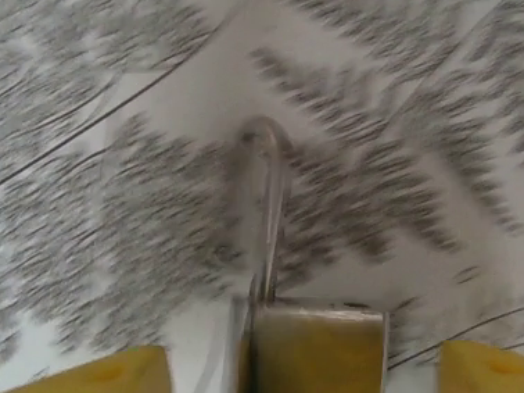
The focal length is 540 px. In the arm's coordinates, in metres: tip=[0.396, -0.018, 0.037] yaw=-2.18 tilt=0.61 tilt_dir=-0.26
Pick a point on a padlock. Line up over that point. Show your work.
Padlock: at (308, 378)
Going straight down, the gripper lands at: (311, 361)
Gap right in the picture ≈ 0.000 m
Gap up in the picture ≈ -0.004 m
Picture right, in the arm's axes = (cos(yaw), sin(yaw)) = (cos(-2.18), sin(-2.18)) = (-0.572, -0.820)
Picture up, in the arm's axes = (-sin(yaw), cos(yaw)) = (0.820, -0.572)
Move = gap right × picture right + gap up × picture up = 0.000 × (-0.572, -0.820) + (-0.004) × (0.820, -0.572) = (-0.003, 0.002) m
Target = tip + move = (0.396, -0.018) + (-0.003, 0.002) = (0.393, -0.016) m
Distance to move = √((-0.003)² + 0.002²) = 0.004 m
Lined up before the move (within 0.02 m)? 0.004 < 0.02, so yes
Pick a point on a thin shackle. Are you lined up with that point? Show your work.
Thin shackle: at (266, 204)
Going straight down, the gripper lands at: (311, 361)
Gap right in the picture ≈ -0.012 m
Gap up in the picture ≈ 0.029 m
Picture right, in the arm's axes = (cos(yaw), sin(yaw)) = (cos(-2.18), sin(-2.18)) = (-0.572, -0.820)
Picture up, in the arm's axes = (-sin(yaw), cos(yaw)) = (0.820, -0.572)
Move = gap right × picture right + gap up × picture up = -0.012 × (-0.572, -0.820) + 0.029 × (0.820, -0.572) = (0.031, -0.007) m
Target = tip + move = (0.396, -0.018) + (0.031, -0.007) = (0.427, -0.025) m
Distance to move = √(0.031² + (-0.007)²) = 0.032 m
Lined up (within 0.02 m)? 0.032 ≥ 0.02, so no
